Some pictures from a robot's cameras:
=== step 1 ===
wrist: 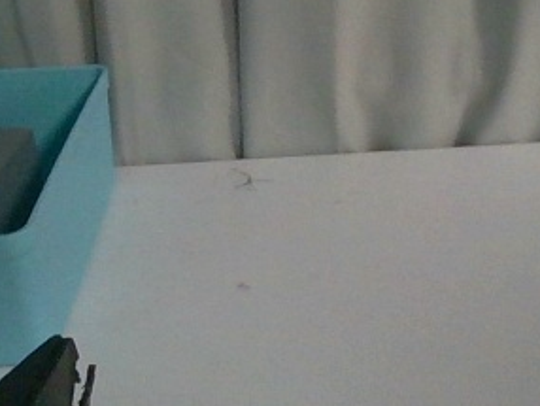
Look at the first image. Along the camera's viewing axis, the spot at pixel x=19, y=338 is 18.0 inches out.
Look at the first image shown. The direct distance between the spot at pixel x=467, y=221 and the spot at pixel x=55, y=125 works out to 13.3 inches.
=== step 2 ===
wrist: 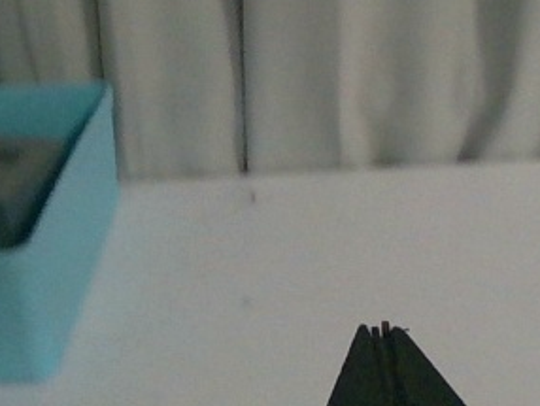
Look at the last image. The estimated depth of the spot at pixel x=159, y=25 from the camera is 23.3 inches.
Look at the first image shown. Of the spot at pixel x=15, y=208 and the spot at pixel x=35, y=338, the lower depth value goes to the spot at pixel x=35, y=338.
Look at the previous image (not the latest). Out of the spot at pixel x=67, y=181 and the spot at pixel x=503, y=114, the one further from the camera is the spot at pixel x=503, y=114.
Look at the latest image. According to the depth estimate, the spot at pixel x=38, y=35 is 23.0 inches from the camera.
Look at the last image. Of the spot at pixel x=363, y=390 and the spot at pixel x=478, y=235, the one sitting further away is the spot at pixel x=478, y=235.
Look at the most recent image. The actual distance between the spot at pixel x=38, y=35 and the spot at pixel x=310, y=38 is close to 8.4 inches.
